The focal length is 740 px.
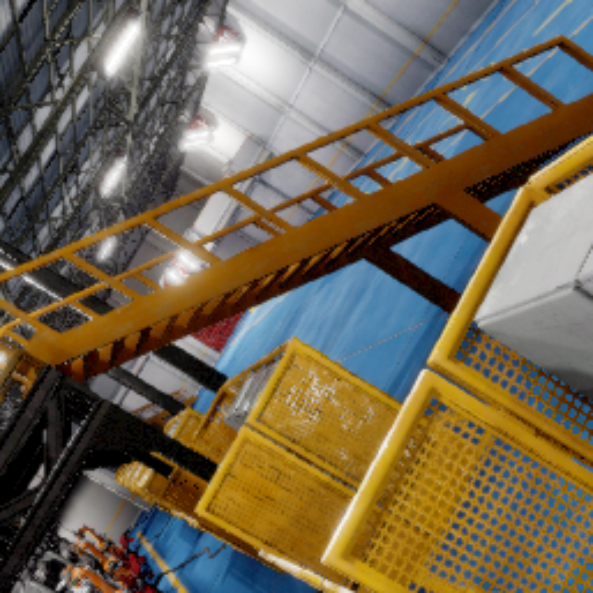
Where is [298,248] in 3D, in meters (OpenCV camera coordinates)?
(-0.02, -0.44, 8.14)

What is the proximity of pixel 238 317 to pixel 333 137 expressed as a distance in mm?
40814

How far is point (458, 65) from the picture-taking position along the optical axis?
82.8 ft

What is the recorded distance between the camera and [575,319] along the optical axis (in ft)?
9.45

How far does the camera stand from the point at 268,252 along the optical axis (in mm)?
8033

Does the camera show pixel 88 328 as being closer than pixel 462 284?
Yes

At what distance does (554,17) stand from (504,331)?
15121mm

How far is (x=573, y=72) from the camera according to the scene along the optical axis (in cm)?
1304

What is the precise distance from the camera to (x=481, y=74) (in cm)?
922

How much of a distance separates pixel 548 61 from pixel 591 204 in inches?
513

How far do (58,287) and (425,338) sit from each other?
28.3ft

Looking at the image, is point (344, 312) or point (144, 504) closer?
point (344, 312)

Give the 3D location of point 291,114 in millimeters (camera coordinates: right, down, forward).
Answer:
(-443, -7728, 35046)

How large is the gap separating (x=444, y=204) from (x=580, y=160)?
17.7 feet

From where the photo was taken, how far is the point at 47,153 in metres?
22.2

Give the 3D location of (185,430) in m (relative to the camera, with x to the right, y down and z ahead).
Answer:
(-2.31, 2.81, 14.77)

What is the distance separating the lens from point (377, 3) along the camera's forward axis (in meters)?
27.6

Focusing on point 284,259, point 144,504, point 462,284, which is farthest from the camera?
point 144,504

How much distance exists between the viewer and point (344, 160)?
36.6 metres

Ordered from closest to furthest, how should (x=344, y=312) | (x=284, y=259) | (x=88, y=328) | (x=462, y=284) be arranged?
(x=88, y=328), (x=284, y=259), (x=462, y=284), (x=344, y=312)

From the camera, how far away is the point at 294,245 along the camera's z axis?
8128 millimetres

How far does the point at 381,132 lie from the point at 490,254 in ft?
17.7
